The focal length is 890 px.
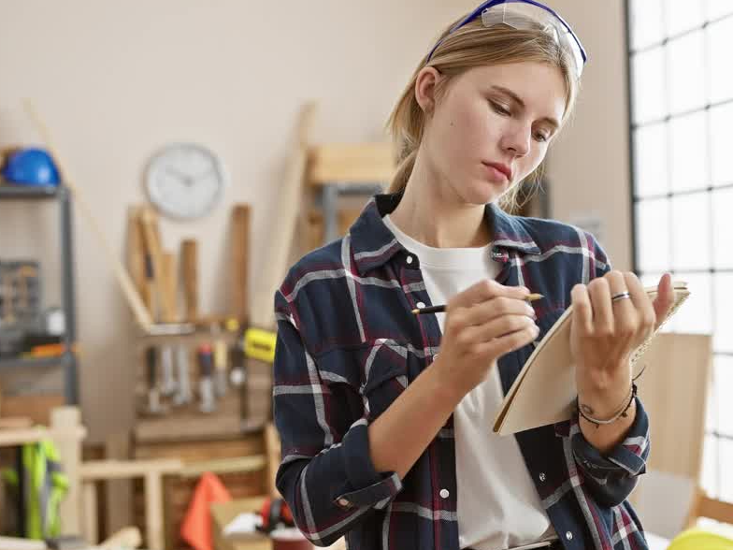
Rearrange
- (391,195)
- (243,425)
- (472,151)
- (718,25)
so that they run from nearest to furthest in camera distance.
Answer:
(472,151)
(391,195)
(718,25)
(243,425)

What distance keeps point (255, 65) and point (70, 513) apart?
2.42 meters

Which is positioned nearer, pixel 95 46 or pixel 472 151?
pixel 472 151

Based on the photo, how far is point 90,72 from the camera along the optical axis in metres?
4.59

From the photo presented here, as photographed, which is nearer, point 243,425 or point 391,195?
point 391,195

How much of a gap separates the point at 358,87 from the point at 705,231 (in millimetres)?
2130

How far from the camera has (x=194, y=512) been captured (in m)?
3.94

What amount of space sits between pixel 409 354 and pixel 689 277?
9.69ft

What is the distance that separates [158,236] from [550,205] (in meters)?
2.06

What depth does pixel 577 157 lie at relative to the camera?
4437 millimetres

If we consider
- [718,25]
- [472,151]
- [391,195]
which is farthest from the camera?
[718,25]

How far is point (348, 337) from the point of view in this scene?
1.09 m

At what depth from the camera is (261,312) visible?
4.53 m

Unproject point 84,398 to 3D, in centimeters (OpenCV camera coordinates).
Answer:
(-141, 62, 457)

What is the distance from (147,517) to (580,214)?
2.50 m

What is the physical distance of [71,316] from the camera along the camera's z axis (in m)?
4.33

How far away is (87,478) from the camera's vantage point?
3.96 meters

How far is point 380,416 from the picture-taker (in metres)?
0.99

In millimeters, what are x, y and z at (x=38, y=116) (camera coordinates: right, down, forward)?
(-1603, -778, 4498)

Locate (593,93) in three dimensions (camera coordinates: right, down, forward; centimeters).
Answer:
(111, -89, 426)

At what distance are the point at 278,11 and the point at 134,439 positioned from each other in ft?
7.69

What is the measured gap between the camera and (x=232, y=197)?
476 cm

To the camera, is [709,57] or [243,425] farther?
[243,425]
